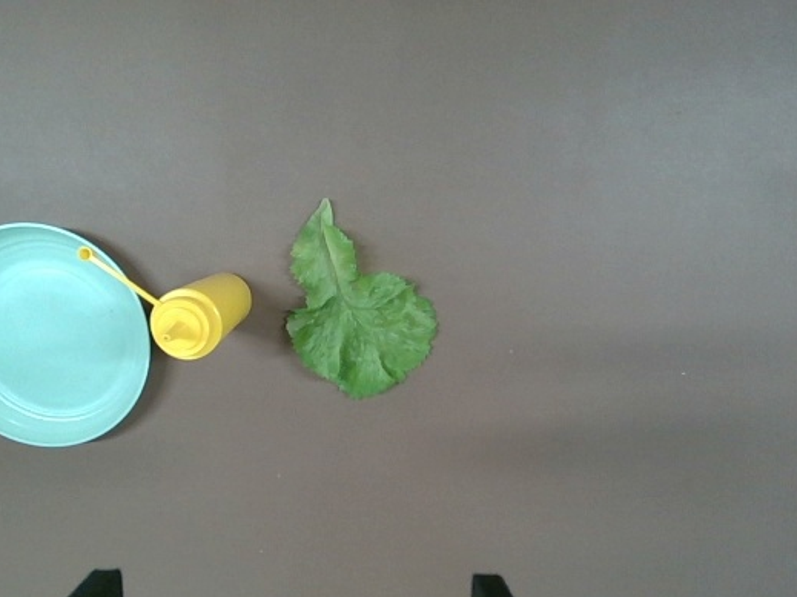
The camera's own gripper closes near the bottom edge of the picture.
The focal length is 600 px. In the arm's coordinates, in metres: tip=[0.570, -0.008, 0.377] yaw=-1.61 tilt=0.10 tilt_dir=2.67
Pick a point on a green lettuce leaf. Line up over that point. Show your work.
Green lettuce leaf: pixel (363, 330)
Going straight down, the gripper lands at: (342, 354)
Error right in the picture ≈ 0.018 m
Error up in the picture ≈ 0.020 m
Picture right, in the arm's axes = (cos(yaw), sin(yaw)) = (cos(-1.61), sin(-1.61)) = (-0.039, -0.999)
Picture up, in the arm's axes = (-sin(yaw), cos(yaw)) = (0.999, -0.039)
Move = error right × picture right + error up × picture up = 0.018 × (-0.039, -0.999) + 0.020 × (0.999, -0.039) = (0.019, -0.019) m
Goal = tip + move = (0.570, -0.008) + (0.019, -0.019) = (0.589, -0.027) m
Distance to move = √(0.019² + (-0.019)²) = 0.027 m
Lined up before moving (within 0.02 m)? 0.027 ≥ 0.02, so no
